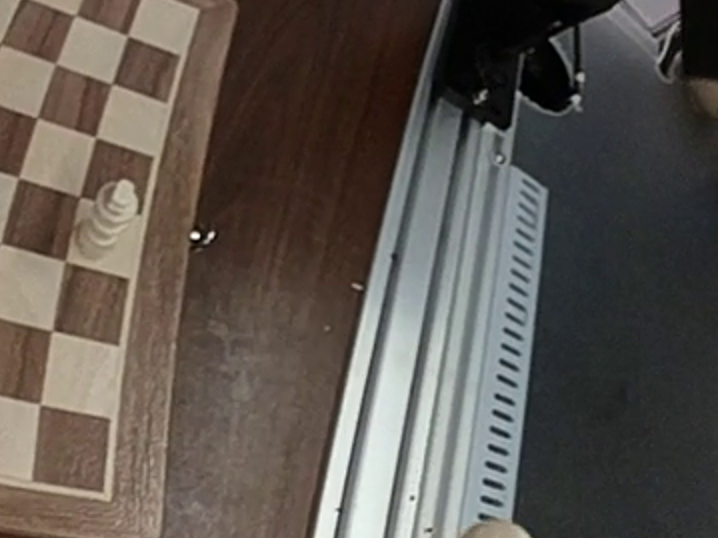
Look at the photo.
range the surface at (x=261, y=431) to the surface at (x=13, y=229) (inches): 5.9
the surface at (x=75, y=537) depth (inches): 9.5
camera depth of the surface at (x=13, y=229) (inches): 10.4
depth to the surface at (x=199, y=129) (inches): 12.9
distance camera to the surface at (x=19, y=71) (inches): 11.1
